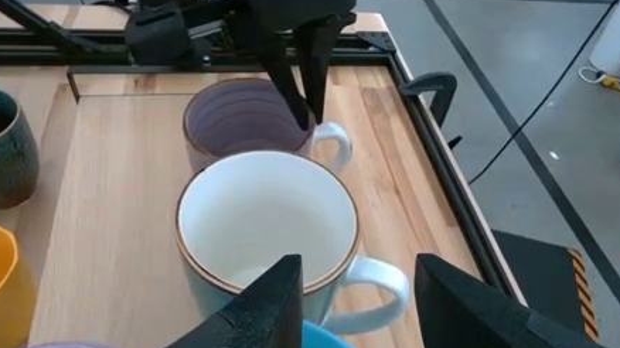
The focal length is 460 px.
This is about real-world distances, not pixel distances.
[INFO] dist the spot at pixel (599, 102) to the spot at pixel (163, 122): 2467 millimetres.
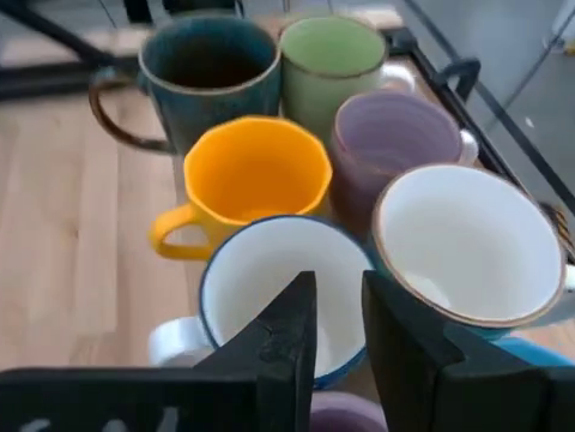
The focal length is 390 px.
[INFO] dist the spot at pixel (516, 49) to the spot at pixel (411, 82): 2052 millimetres.
